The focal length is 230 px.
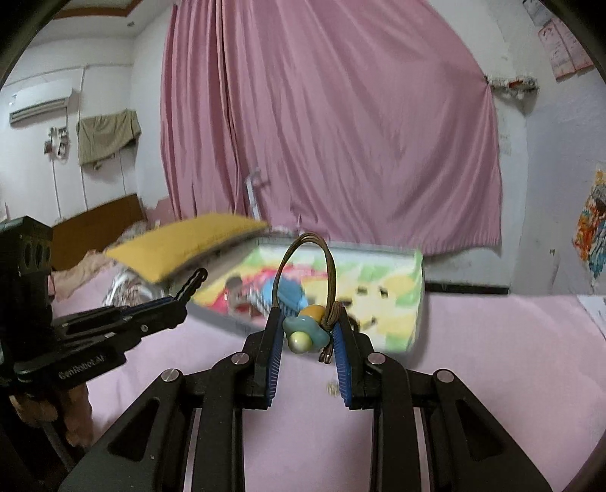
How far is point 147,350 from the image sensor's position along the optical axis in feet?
0.800

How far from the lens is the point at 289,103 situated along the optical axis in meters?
1.187

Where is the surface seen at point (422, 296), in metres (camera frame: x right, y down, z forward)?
(0.144, 0.050, 0.256)

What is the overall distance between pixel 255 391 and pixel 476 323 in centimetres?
28.4

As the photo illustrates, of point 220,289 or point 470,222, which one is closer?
point 220,289

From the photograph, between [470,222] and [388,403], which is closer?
[388,403]

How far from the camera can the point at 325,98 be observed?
1.098 metres

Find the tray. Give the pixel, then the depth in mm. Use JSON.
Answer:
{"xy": [417, 303], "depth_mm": 256}

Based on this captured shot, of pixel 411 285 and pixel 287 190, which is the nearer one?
pixel 411 285

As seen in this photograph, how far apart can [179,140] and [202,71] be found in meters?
0.611

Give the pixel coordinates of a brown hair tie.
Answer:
(303, 265)

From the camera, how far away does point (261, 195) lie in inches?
59.62

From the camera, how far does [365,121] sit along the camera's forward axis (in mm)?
1074

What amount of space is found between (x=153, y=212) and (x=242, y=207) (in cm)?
143.4

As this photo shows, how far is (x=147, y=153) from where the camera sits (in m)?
1.865

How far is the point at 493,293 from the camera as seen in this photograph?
113.2 cm

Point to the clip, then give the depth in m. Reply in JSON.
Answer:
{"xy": [191, 282], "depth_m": 0.172}

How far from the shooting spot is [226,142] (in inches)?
55.44

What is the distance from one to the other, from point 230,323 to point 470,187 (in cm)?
127.2

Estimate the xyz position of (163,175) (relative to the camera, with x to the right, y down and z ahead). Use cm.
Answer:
(-136.4, -78.1, 186.3)
